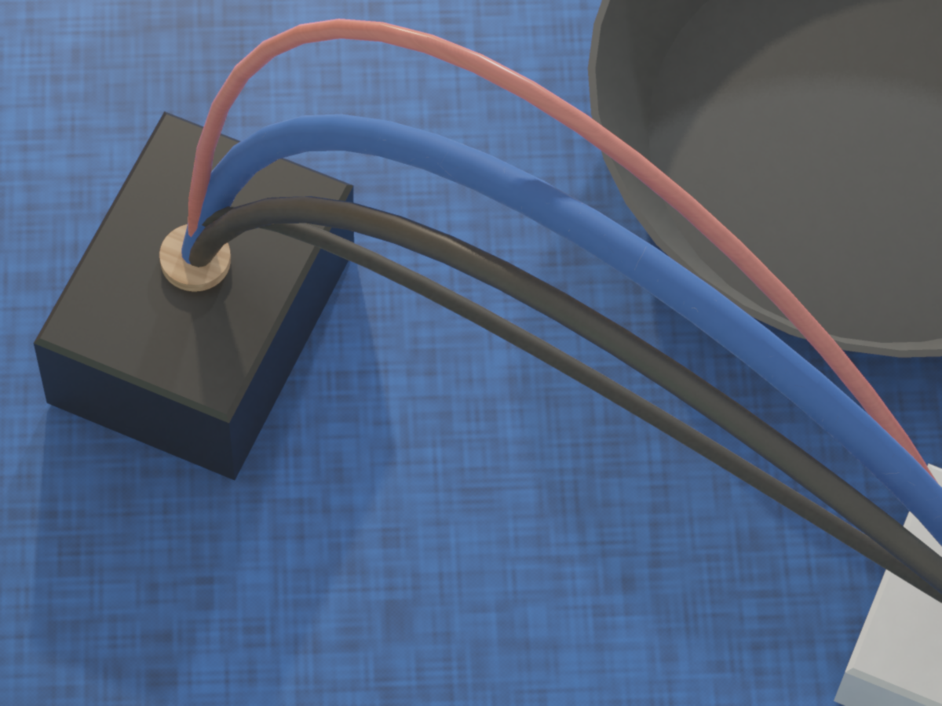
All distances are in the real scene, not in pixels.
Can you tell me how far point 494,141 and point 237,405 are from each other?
18.2cm

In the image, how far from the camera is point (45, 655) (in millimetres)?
1107

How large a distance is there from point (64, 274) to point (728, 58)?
284 mm

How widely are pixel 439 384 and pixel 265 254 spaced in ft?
0.295

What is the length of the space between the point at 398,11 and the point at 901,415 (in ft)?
0.879

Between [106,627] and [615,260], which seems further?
[106,627]

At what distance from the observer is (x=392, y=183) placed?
1.202m

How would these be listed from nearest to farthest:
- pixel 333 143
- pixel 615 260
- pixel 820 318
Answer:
pixel 615 260, pixel 333 143, pixel 820 318

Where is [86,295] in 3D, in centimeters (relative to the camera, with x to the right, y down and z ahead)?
(-14.2, -2.1, 111.4)

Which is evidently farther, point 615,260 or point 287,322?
point 287,322

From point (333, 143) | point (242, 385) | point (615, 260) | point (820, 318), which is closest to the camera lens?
point (615, 260)

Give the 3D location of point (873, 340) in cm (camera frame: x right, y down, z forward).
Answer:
(15.7, -0.5, 117.2)

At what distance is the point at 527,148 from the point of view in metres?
1.211

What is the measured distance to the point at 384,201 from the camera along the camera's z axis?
1198mm

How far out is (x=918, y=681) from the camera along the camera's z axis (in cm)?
107.7

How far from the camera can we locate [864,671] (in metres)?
1.078

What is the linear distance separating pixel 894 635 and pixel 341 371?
23.8 centimetres

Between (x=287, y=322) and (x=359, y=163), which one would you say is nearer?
(x=287, y=322)

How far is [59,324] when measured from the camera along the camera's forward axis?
1108 millimetres

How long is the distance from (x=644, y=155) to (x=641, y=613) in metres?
0.193

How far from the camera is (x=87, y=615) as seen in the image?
3.658 feet

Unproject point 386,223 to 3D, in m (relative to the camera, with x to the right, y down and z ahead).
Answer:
(-0.027, -0.042, 0.979)

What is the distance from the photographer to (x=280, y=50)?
99.7cm
